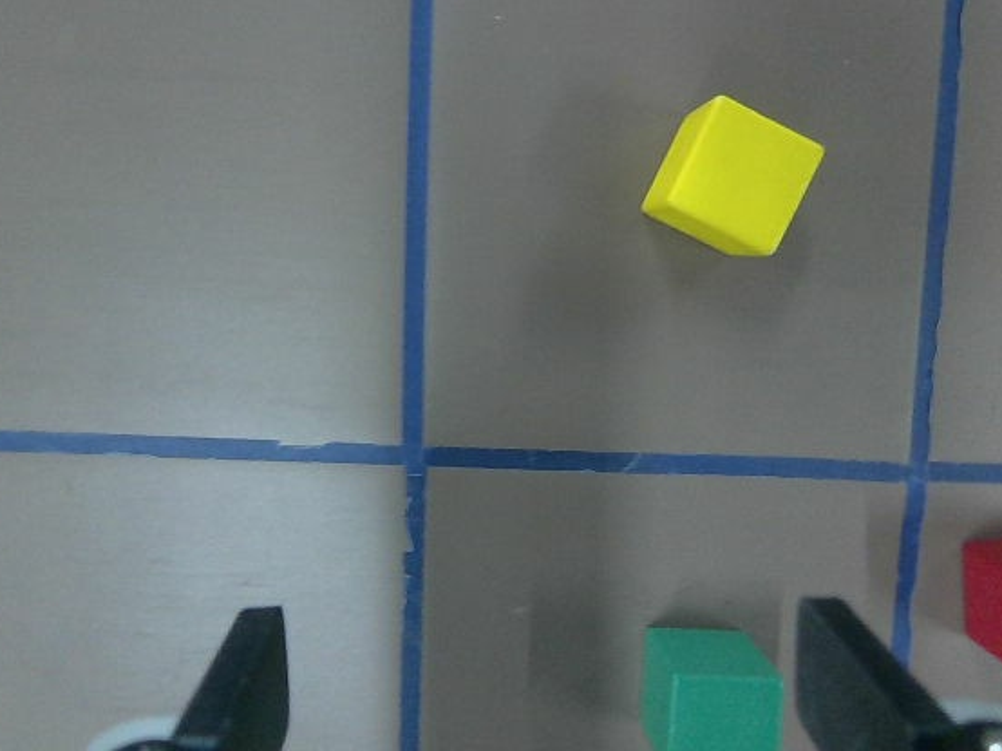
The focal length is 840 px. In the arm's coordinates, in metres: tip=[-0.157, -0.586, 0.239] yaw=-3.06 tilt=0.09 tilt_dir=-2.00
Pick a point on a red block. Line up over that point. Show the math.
Red block: at (1001, 569)
Where the gripper would land: (479, 425)
Error right in the picture: about 0.235 m
Error up in the picture: about -0.069 m
Picture right, in the arm's axes = (cos(yaw), sin(yaw)) = (cos(-3.06), sin(-3.06)) = (-0.997, -0.082)
Picture up, in the arm's axes = (-sin(yaw), cos(yaw)) = (0.082, -0.997)
Move = error right * picture right + error up * picture up = 0.235 * (-0.997, -0.082) + (-0.069) * (0.082, -0.997) = (-0.240, 0.050) m
New position = tip + move = (-0.157, -0.586) + (-0.240, 0.050) = (-0.397, -0.536) m
Distance to move = sqrt((-0.240)^2 + 0.050^2) = 0.245 m
Lined up to begin with (within 0.02 m)? 0.245 >= 0.02, so no
